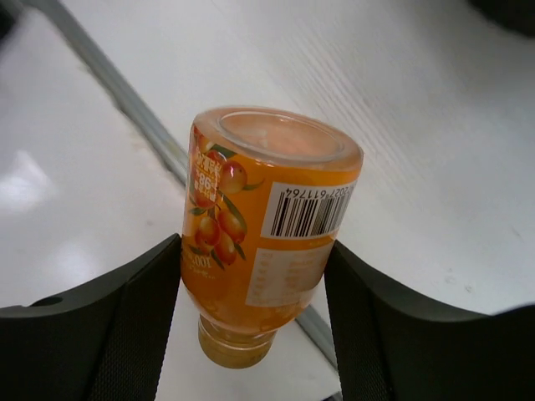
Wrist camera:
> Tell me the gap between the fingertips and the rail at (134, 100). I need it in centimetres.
17.2cm.
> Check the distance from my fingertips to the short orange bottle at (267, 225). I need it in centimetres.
The short orange bottle at (267, 225) is 4.7cm away.
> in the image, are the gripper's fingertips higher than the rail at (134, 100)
No.
